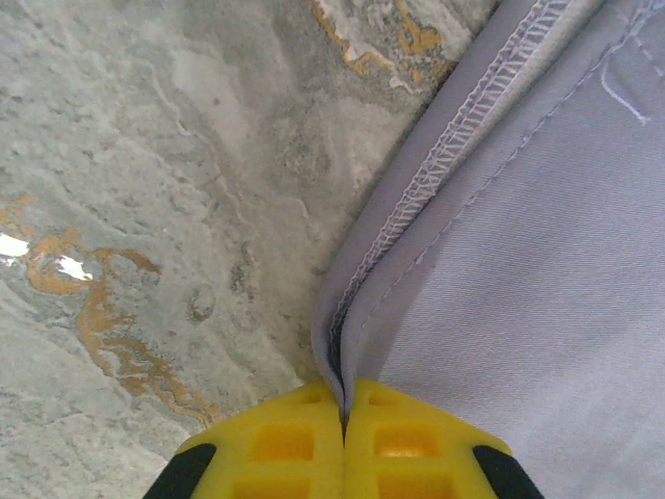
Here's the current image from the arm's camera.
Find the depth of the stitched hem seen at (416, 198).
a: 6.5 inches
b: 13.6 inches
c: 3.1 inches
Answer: c
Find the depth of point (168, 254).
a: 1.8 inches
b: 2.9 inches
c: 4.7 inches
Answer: b
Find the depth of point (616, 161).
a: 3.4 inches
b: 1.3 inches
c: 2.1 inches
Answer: a
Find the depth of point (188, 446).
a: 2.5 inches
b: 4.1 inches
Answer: a
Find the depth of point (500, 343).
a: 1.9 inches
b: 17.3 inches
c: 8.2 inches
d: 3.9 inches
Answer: d
